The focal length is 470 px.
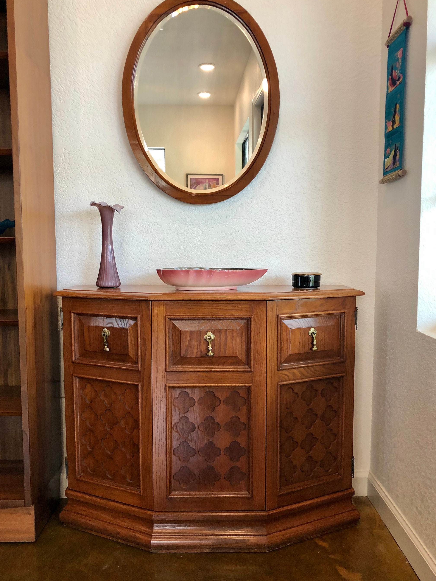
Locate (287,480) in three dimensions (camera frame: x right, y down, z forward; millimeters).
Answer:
(282, 767, 1884)

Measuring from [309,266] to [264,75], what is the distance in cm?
89

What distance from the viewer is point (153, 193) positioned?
2.21 metres

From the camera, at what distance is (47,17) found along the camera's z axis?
6.97 ft

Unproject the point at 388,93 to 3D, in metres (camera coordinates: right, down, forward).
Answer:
(0.74, -0.85, 2.05)

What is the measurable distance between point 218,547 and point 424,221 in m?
1.46

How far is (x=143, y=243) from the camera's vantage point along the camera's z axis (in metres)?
2.23

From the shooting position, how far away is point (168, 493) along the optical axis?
183 cm

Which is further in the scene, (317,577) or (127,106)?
(127,106)

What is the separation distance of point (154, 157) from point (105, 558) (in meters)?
1.68

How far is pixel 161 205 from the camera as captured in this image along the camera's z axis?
2218 mm

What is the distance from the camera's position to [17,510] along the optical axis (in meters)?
1.89

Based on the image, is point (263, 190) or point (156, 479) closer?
point (156, 479)

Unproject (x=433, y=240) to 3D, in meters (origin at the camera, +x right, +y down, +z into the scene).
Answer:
(0.79, -0.19, 1.73)

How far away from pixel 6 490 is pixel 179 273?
3.83 feet

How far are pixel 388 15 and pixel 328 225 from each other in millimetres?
930

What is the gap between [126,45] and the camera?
2.16 meters

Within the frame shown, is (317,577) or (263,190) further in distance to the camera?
(263,190)

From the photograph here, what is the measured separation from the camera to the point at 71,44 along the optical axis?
216 centimetres

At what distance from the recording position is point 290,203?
2232 mm

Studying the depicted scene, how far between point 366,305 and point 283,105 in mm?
1012
